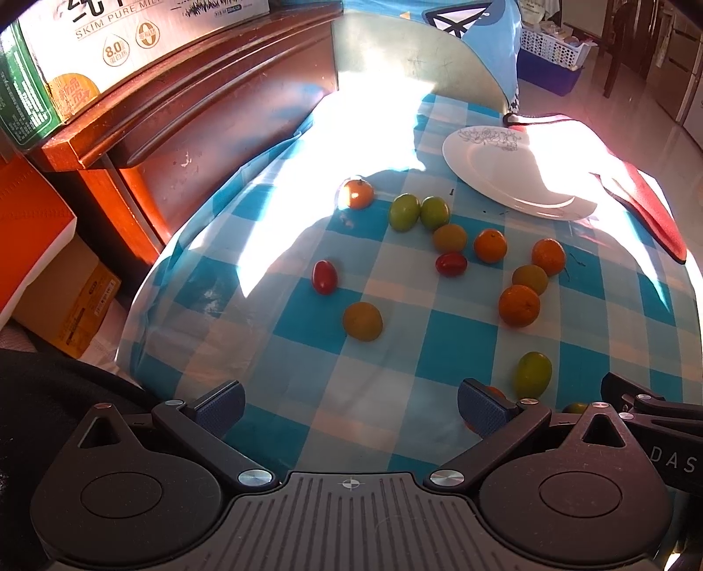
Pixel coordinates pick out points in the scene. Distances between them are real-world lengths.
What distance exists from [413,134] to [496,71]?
20.9 centimetres

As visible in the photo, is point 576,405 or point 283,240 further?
point 283,240

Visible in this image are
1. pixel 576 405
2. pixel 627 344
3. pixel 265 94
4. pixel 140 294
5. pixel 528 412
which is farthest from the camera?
pixel 265 94

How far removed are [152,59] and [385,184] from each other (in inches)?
11.34

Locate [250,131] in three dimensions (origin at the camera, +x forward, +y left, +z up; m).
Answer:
(0.346, 0.124, 0.208)

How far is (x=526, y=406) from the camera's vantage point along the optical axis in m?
0.09

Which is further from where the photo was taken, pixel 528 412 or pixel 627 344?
pixel 627 344

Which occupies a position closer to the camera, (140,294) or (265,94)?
(140,294)

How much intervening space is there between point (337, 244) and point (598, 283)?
25.8 cm

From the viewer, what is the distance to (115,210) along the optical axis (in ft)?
0.80

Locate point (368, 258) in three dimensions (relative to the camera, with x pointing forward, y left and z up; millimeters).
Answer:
(284, -14, 39)

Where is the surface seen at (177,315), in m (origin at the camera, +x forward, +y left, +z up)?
(0.266, 0.158, -0.011)

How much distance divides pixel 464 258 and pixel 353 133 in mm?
265

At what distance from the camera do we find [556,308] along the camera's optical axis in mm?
243

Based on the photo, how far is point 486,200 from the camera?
0.32 meters

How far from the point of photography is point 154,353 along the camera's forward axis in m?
0.24

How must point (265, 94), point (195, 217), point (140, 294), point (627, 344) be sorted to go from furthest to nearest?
point (265, 94)
point (195, 217)
point (140, 294)
point (627, 344)

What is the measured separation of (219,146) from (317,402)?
28.0 centimetres

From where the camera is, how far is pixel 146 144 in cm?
21.4

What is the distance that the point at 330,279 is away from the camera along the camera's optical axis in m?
0.26

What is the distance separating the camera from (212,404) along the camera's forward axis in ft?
0.35

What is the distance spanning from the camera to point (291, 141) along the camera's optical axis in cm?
40.8

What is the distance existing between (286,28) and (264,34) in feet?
0.17
